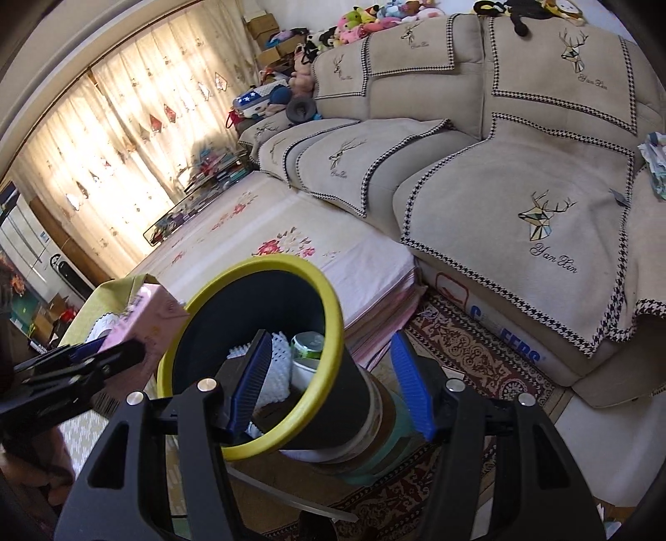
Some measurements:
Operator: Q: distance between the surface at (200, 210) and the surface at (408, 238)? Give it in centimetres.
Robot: 204.3 cm.
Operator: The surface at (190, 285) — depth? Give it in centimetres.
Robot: 126.6 cm.
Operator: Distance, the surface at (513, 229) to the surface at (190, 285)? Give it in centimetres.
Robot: 143.8 cm.
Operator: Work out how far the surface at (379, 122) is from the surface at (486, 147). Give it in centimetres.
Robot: 62.2 cm.
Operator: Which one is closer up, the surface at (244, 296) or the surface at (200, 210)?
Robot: The surface at (244, 296).
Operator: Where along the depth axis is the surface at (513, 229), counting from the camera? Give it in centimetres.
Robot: 42.8 cm.
